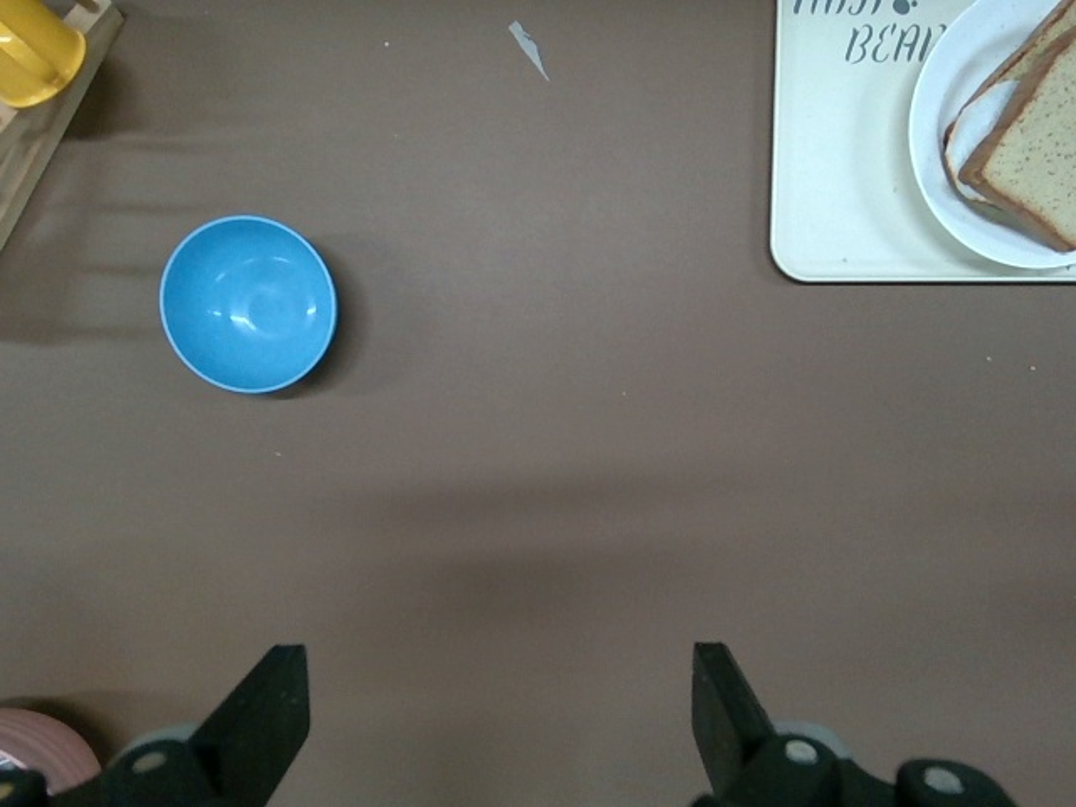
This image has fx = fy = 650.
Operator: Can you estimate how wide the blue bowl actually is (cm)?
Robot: 13.0 centimetres
